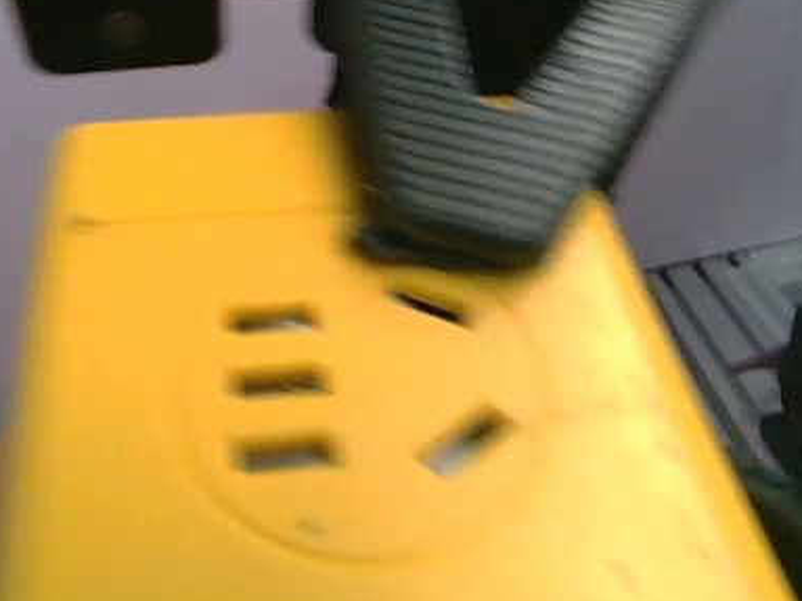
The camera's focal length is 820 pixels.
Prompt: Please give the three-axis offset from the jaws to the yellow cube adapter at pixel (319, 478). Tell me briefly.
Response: The yellow cube adapter at pixel (319, 478) is 0.1 centimeters right, 2.5 centimeters up and 2.4 centimeters back.

